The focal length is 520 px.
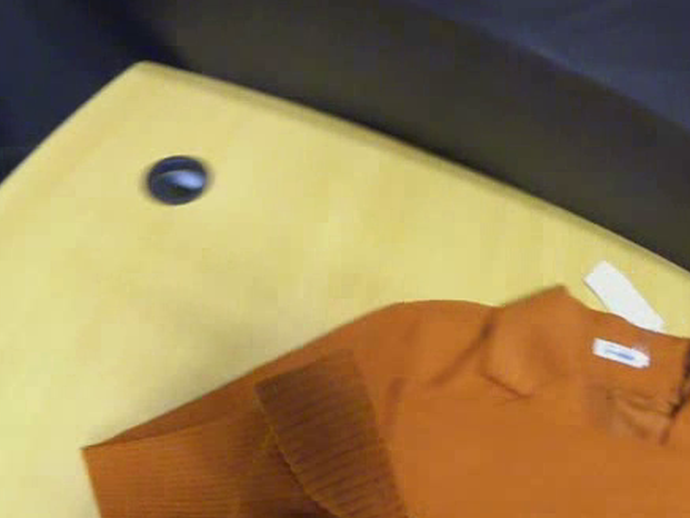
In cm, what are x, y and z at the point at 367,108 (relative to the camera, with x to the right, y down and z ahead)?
(1.6, -15.0, 42.3)

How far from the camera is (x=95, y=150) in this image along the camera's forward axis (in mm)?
402

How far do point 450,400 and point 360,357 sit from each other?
0.071 m

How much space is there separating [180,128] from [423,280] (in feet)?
0.877

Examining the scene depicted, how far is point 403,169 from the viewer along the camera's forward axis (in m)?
0.452

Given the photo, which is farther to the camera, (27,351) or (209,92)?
(209,92)

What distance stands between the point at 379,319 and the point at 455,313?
2.39 inches

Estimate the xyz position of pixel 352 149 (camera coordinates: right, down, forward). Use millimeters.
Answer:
(6, -115, 454)

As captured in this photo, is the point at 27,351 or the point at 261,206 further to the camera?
the point at 261,206

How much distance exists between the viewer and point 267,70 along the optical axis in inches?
16.23

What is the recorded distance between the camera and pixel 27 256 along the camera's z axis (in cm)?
33.3

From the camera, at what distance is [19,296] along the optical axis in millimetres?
314

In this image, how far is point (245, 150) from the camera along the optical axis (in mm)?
432

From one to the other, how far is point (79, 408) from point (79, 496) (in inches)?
2.52

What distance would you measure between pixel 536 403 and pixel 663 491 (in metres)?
0.148

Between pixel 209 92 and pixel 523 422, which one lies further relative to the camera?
pixel 209 92

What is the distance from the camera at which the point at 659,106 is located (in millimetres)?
281

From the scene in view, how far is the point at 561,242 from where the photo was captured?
444 mm

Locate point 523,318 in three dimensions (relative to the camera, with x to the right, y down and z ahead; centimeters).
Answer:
(14.0, 5.1, 37.6)

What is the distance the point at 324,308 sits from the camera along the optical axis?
362 mm

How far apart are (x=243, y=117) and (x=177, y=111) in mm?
65
